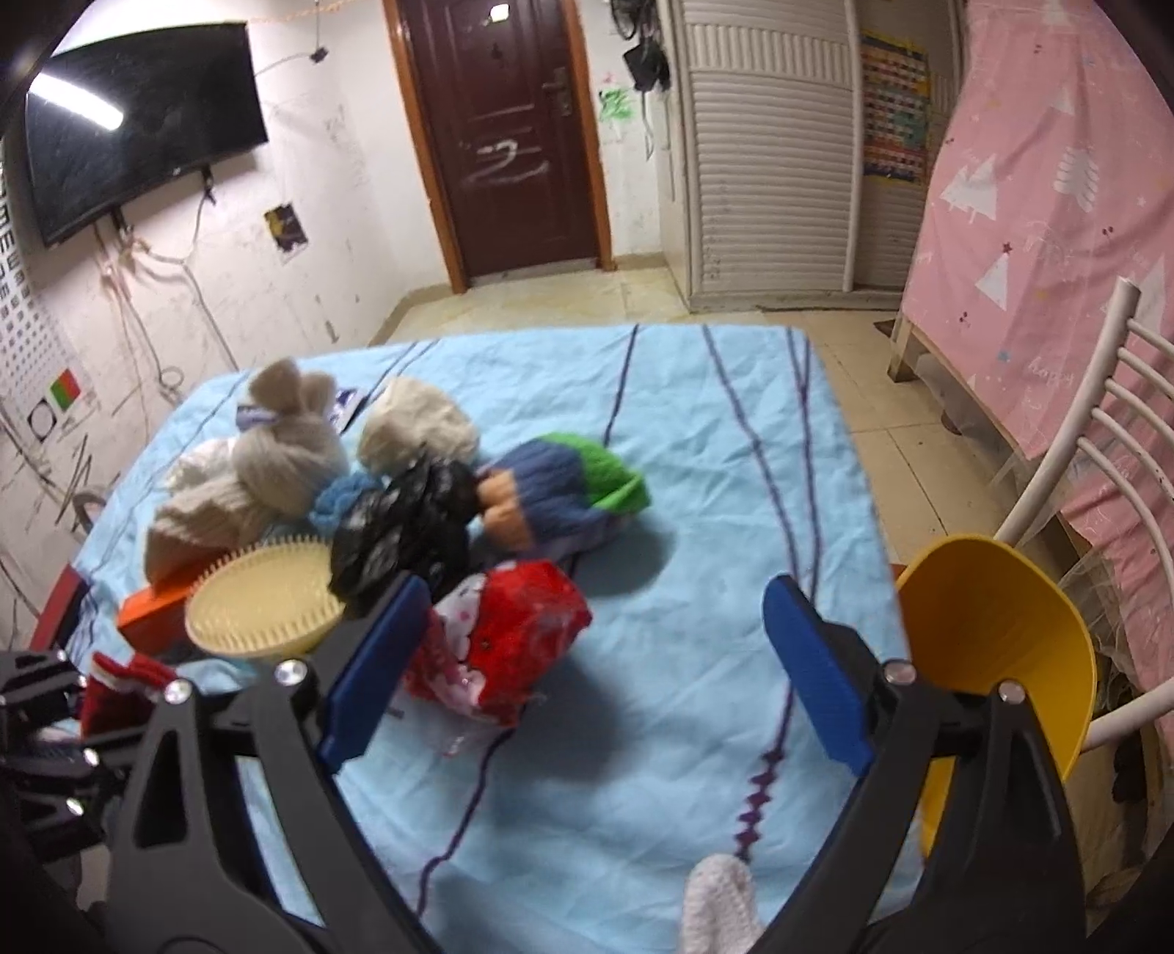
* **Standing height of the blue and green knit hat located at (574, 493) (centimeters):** 3
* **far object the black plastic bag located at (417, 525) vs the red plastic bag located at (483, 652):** black plastic bag
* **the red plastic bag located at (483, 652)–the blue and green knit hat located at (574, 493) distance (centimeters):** 6
